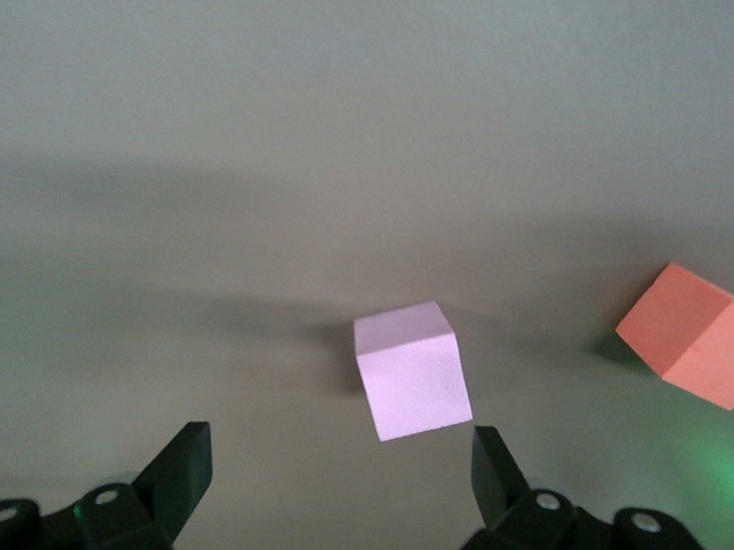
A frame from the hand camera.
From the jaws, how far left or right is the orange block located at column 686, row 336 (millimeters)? right: 205 millimeters
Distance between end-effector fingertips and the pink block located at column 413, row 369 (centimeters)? ~9.9 centimeters
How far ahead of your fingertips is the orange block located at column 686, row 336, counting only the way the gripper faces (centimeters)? ~11.0 centimeters
